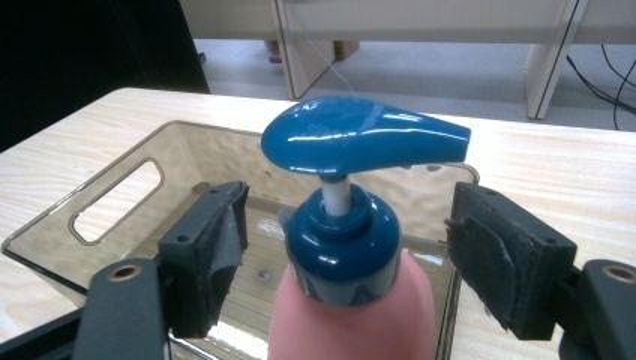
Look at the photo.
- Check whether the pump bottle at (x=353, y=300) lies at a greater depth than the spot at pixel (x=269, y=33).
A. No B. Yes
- A
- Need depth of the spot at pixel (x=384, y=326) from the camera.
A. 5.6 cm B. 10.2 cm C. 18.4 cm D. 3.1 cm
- B
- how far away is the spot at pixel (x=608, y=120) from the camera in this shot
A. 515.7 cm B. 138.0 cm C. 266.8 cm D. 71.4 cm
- B
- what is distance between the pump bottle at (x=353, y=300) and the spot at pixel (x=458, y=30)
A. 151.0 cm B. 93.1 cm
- A
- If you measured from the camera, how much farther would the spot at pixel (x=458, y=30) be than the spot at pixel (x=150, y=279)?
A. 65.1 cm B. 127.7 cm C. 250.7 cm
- B
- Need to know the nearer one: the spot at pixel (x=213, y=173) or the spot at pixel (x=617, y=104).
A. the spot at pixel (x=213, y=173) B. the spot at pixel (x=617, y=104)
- A
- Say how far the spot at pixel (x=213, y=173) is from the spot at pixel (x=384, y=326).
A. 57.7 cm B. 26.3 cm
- B
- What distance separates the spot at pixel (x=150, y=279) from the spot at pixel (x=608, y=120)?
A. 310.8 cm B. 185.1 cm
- B
